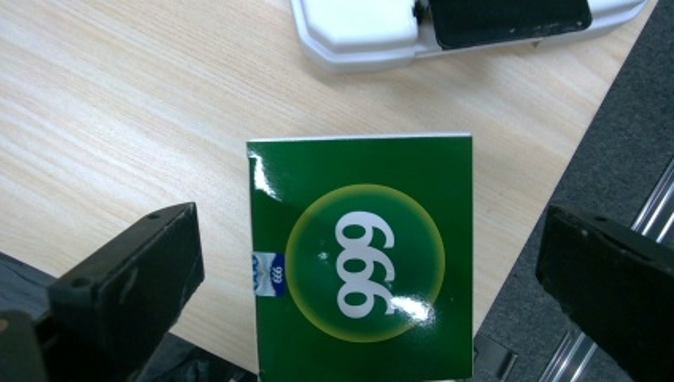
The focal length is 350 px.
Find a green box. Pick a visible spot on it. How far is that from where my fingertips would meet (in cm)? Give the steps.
Where the fingertips would meet: at (363, 211), depth: about 11.2 cm
Green box: at (361, 199), depth: about 11.4 cm
Ahead = object depth - fingertip depth = 11.4 - 11.2 = 0.2 cm
Right of the fingertips: about -0.1 cm
Down from the fingertips: about -0.4 cm
Total distance = sqrt(ahead^2 + right^2 + down^2) = sqrt(0.2^2 + (-0.1)^2 + (-0.4)^2) = 0.5 cm
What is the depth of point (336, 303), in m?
0.12
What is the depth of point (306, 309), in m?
0.12
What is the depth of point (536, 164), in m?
0.19
